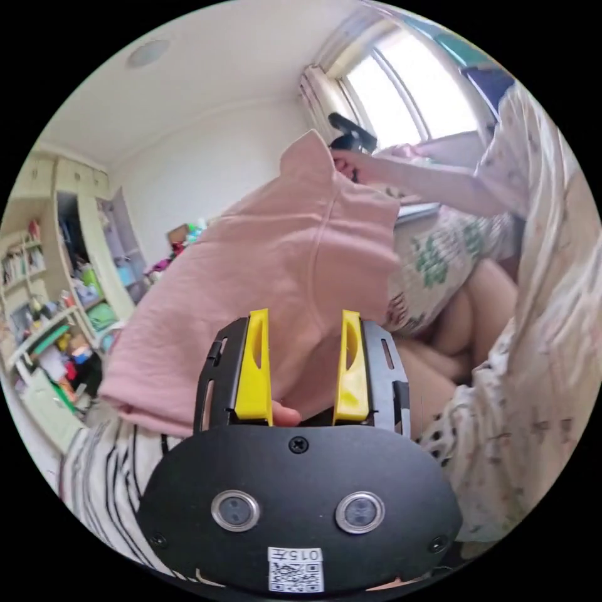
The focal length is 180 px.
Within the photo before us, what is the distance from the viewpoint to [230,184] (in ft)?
9.177

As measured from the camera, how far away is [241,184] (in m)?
2.865

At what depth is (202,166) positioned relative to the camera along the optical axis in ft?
8.029

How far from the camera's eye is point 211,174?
257.9 cm

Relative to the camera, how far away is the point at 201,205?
2767mm

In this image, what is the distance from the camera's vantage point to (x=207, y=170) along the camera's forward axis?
2518 millimetres

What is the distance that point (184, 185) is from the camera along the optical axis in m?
2.474

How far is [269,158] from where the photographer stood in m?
2.807

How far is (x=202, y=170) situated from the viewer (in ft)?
8.157
